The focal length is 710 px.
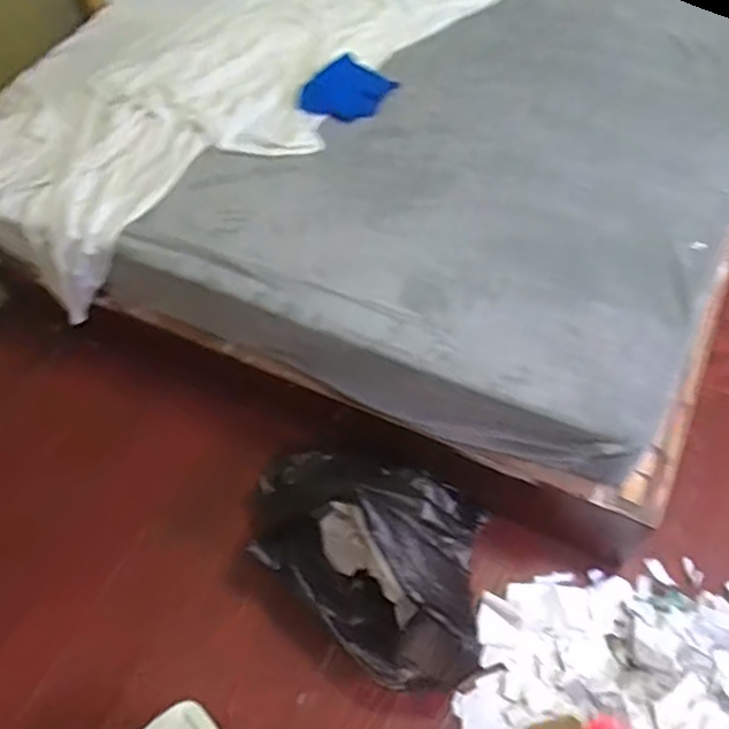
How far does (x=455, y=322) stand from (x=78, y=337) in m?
1.03

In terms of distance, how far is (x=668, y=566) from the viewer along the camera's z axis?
1.39m

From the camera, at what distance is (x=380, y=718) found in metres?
1.26

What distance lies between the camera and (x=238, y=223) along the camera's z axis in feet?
4.44

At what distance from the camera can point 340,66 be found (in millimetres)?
1541

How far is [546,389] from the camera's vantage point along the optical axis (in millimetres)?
1125

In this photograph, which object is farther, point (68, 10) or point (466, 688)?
point (68, 10)

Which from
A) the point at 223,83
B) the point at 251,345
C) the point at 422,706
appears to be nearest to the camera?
the point at 422,706

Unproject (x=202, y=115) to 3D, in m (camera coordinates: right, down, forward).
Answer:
(-0.338, -0.520, 1.485)

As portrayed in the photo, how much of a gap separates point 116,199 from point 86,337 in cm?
50.3

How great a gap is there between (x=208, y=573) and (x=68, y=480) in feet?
1.44

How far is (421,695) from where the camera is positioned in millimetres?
1279

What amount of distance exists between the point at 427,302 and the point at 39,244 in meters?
0.78

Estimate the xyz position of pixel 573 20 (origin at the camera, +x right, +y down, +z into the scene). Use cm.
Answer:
(50.2, -82.8, 170.9)

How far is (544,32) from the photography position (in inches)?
66.25

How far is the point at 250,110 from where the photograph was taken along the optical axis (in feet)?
5.14

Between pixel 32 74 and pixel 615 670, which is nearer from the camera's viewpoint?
pixel 615 670

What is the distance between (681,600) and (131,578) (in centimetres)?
107.2

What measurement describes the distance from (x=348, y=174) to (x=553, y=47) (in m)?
0.63

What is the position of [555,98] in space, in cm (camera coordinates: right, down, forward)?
(41.1, -57.2, 152.7)

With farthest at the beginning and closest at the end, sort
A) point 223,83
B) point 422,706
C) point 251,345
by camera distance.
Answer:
point 223,83, point 251,345, point 422,706

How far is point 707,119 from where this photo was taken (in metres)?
1.47
